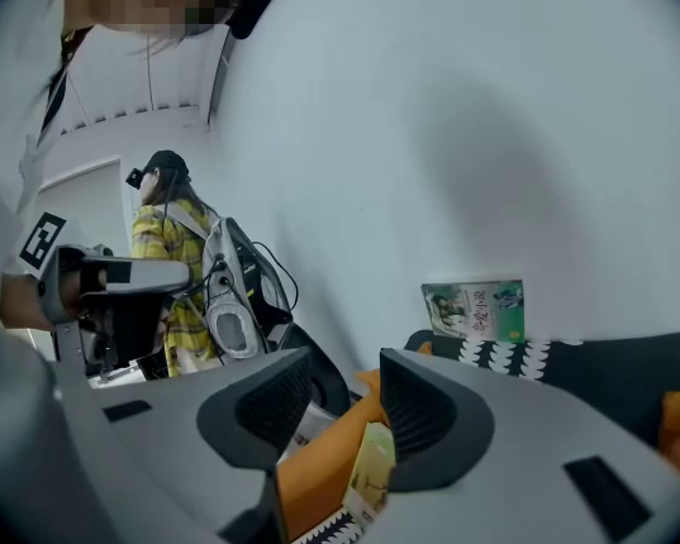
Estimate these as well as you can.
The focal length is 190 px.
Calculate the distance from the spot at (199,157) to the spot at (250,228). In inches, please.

47.3

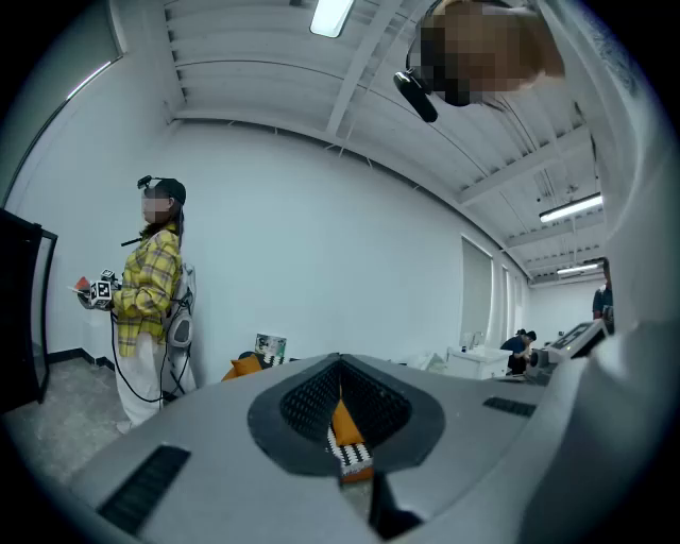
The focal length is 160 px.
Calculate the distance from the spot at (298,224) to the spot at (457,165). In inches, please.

77.7

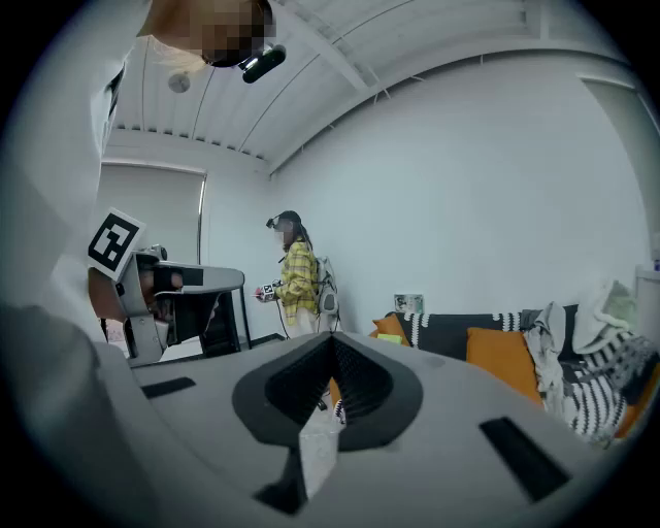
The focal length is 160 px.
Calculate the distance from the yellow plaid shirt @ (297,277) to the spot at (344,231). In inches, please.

28.7

